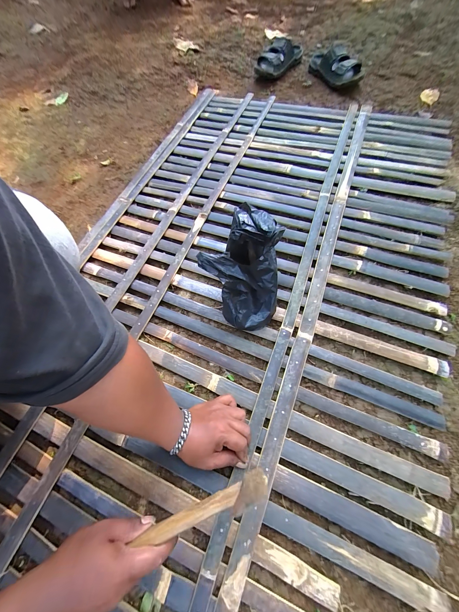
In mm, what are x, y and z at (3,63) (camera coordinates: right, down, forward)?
(-1233, -1322, 1221)

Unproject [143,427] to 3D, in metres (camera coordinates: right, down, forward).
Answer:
(-0.111, 0.155, 0.286)

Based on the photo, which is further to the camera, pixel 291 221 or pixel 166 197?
pixel 166 197

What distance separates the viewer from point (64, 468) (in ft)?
1.303

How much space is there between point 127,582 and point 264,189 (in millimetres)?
816

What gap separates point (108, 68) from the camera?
3.490 feet

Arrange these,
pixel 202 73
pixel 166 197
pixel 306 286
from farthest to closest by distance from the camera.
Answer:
pixel 202 73, pixel 166 197, pixel 306 286

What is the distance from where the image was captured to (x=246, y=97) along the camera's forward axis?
0.880 metres

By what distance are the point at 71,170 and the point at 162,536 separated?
1040mm

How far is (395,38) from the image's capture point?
0.959 meters

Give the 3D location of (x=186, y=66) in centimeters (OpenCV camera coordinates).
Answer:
(-21.1, -117.1, 109.4)

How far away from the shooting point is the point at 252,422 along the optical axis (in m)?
0.400

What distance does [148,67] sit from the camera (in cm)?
109.1

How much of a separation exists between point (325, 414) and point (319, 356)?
0.105 meters

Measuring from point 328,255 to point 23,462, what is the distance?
74.7 cm

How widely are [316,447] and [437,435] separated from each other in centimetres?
21.1

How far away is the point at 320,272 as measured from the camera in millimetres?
516

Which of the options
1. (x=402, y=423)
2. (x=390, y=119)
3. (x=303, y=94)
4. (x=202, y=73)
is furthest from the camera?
(x=202, y=73)

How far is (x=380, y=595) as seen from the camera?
0.322 metres

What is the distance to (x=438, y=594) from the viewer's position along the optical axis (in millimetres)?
305

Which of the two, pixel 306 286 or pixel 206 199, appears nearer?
pixel 306 286

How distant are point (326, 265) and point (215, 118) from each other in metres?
0.765

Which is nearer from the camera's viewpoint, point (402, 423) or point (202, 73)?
point (402, 423)
